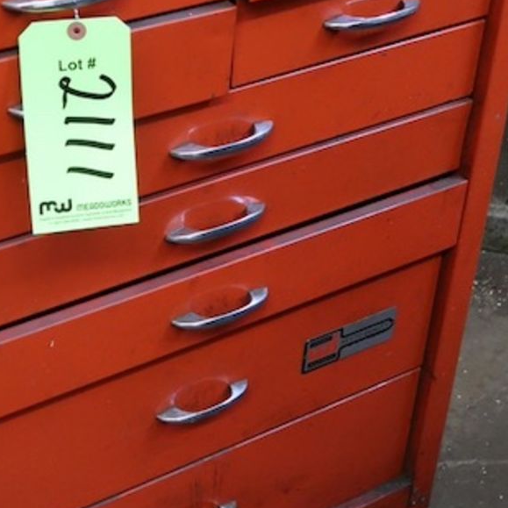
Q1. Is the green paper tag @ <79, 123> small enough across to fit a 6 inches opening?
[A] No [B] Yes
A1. B

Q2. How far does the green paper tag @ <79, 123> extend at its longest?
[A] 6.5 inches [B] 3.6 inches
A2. A

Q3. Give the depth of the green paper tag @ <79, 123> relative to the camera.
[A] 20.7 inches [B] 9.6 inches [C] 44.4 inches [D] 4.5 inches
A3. C

